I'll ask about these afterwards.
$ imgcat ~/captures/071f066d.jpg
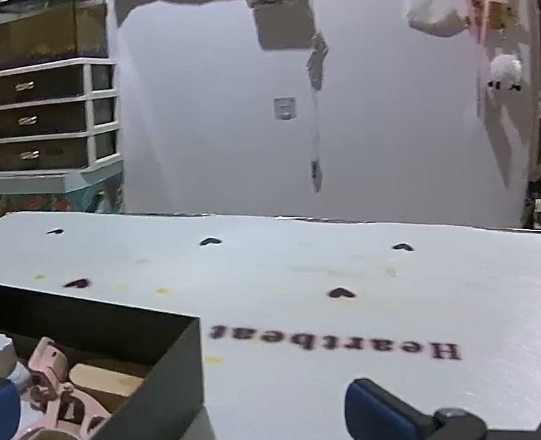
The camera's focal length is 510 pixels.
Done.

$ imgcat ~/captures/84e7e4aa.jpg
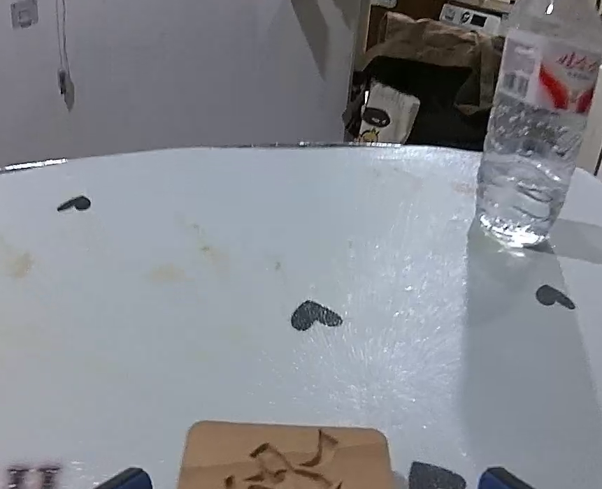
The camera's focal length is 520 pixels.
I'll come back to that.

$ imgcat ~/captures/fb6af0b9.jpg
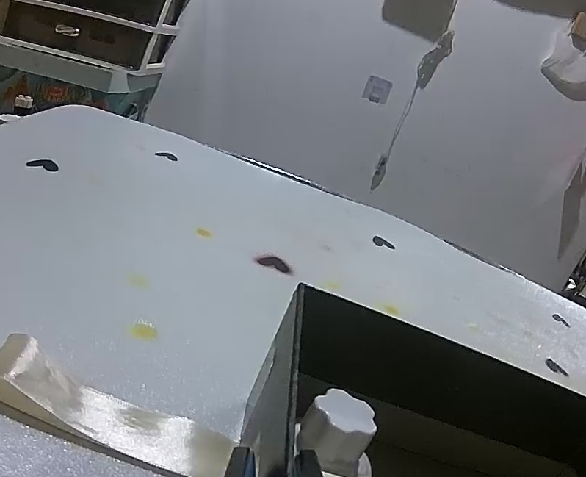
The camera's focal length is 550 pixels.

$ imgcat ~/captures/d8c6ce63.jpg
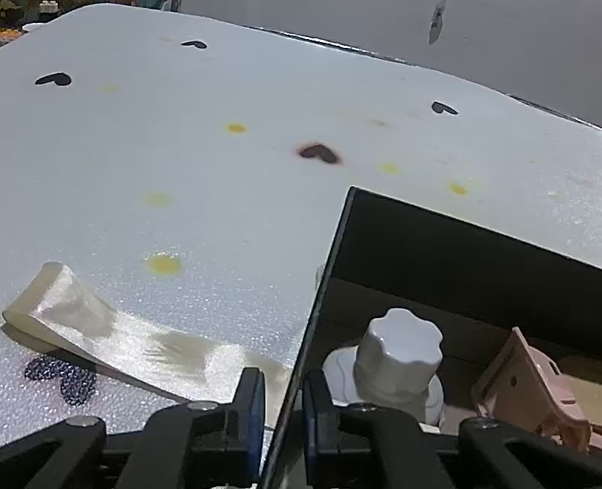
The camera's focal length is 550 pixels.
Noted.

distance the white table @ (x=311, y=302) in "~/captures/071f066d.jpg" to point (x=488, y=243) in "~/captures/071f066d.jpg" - 0.3 m.
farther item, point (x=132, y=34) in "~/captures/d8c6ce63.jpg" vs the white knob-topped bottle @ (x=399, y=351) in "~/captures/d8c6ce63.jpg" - Point (x=132, y=34) in "~/captures/d8c6ce63.jpg".
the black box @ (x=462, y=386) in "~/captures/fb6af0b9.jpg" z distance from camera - 0.3 m.
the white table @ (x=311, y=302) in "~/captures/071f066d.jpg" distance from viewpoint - 0.5 m.
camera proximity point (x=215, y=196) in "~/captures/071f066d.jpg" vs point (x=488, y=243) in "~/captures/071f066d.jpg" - Point (x=488, y=243) in "~/captures/071f066d.jpg".
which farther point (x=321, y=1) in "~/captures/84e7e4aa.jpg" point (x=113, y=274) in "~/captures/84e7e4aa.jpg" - Point (x=321, y=1) in "~/captures/84e7e4aa.jpg".
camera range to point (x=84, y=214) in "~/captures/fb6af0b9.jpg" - 0.4 m.
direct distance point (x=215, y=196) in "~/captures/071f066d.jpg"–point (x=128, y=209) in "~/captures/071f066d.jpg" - 0.3 m.
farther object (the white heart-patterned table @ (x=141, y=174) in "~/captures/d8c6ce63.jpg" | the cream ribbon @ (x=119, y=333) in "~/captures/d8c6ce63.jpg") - The white heart-patterned table.
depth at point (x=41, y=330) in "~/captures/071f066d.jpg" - 0.4 m.
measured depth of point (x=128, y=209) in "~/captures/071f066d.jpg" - 1.5 m.
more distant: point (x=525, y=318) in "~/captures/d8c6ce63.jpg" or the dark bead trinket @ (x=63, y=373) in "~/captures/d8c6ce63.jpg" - Point (x=525, y=318) in "~/captures/d8c6ce63.jpg".
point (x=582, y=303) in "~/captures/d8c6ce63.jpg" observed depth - 0.2 m.
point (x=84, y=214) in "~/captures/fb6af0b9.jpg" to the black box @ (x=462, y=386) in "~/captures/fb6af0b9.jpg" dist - 0.3 m.
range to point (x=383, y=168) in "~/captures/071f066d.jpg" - 1.3 m.
